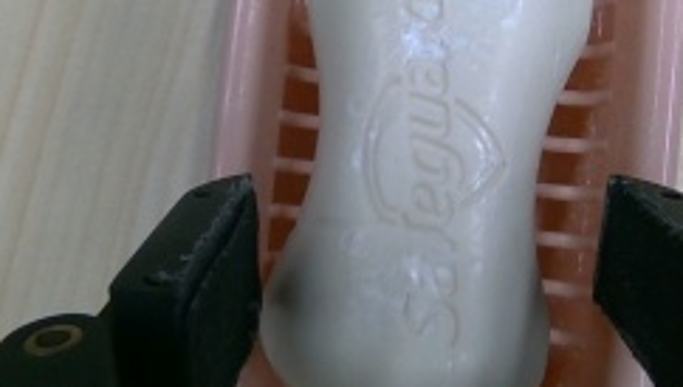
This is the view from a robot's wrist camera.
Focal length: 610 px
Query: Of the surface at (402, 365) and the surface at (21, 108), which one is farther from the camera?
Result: The surface at (21, 108), it's more distant.
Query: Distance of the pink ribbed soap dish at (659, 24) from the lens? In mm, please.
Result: Roughly 107 millimetres.
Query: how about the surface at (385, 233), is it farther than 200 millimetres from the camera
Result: nope
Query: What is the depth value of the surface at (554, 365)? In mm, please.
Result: Its depth is about 118 millimetres.
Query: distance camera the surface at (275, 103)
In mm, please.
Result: Roughly 126 millimetres.
